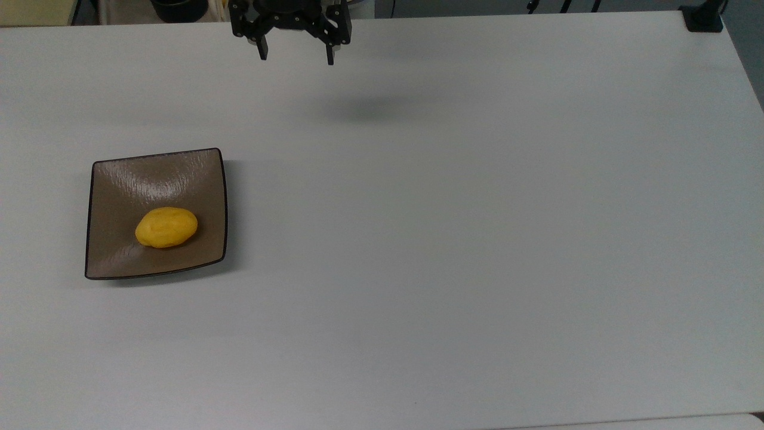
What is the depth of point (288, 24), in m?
0.668
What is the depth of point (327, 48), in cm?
70.1
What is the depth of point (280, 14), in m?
0.654
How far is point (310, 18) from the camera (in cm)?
65.6
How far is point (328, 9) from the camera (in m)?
0.649
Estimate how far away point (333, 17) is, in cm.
65.3
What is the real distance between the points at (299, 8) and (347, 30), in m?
0.090
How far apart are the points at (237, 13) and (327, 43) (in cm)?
11.7
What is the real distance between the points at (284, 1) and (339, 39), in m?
0.101
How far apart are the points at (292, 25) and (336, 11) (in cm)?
6.5
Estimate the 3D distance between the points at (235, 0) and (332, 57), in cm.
14.3
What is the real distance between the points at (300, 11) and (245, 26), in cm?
8.9
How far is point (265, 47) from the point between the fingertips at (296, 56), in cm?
4.4
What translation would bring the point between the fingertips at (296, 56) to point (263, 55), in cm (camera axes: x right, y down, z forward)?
-4.4, 0.2, -1.0
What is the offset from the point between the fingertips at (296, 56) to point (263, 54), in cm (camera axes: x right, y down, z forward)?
-4.3, 0.1, -1.4
